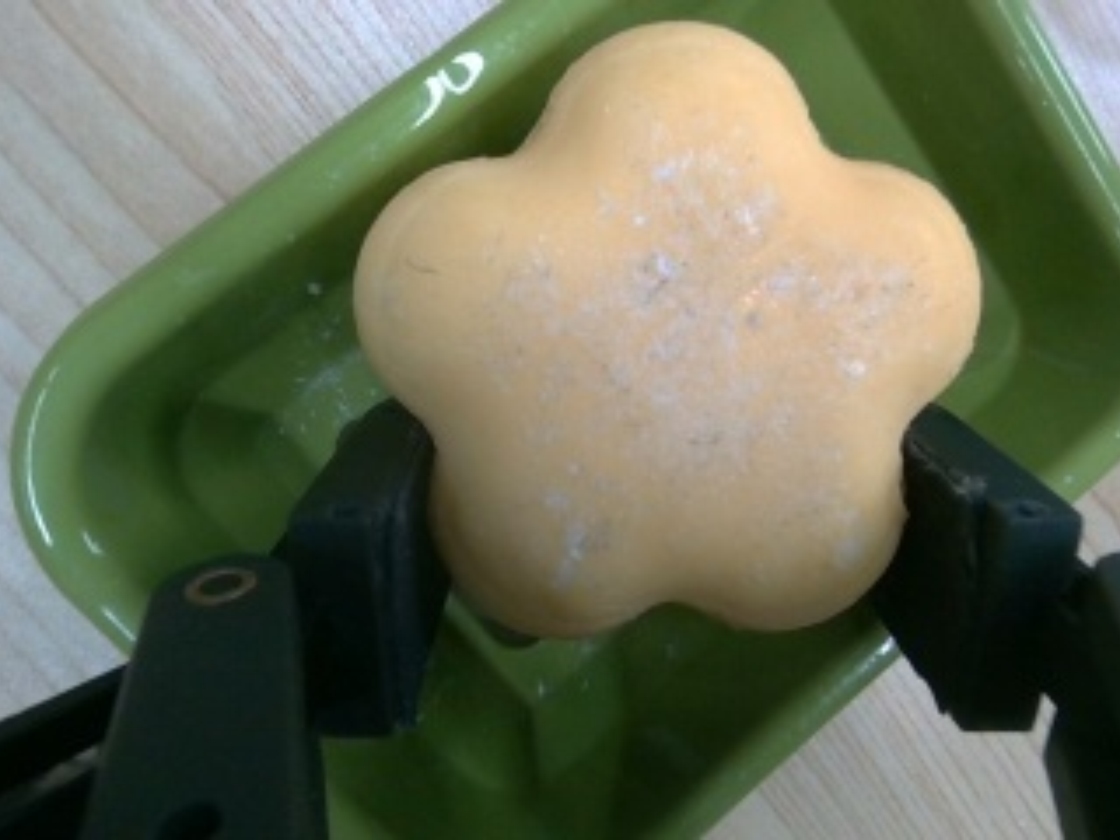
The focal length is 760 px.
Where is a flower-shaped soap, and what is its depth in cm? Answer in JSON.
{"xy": [666, 295], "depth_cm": 5.5}
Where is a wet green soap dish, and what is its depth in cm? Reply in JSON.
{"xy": [607, 736], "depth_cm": 10.2}
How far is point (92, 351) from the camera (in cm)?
7.2
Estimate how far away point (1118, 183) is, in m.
0.087
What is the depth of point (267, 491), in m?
0.098
